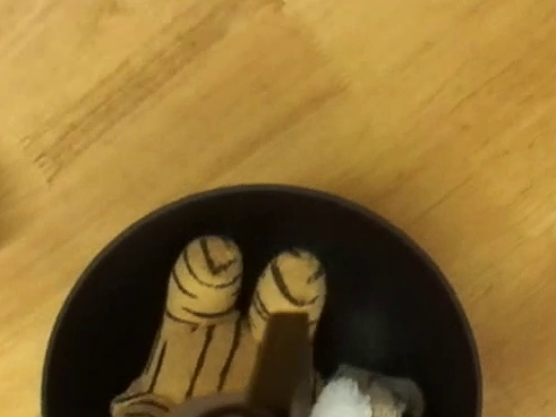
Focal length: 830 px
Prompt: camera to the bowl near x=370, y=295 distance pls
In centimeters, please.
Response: 35.0 centimeters

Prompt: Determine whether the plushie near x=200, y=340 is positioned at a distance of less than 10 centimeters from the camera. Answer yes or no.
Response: no

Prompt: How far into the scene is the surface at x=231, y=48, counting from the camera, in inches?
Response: 14.7 inches

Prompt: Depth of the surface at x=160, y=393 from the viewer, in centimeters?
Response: 32.5 centimeters

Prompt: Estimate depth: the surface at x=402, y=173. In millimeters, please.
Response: 377 millimeters

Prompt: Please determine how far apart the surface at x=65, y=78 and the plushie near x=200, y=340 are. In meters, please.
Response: 0.133 meters

